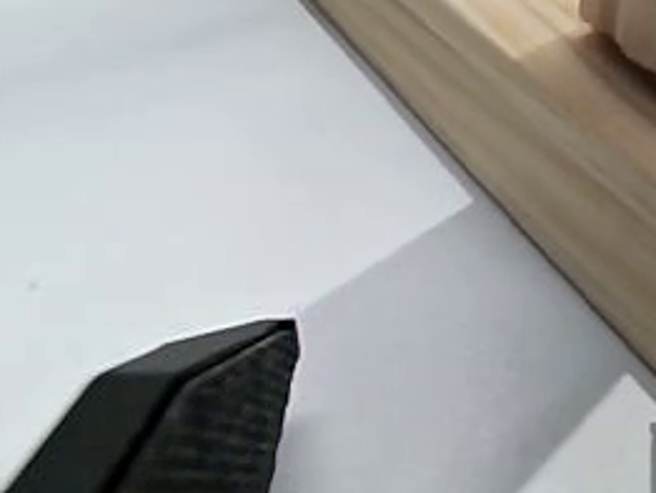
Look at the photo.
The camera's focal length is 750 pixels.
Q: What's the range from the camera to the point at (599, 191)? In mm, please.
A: Roughly 108 millimetres
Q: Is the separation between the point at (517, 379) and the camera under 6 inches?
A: Yes
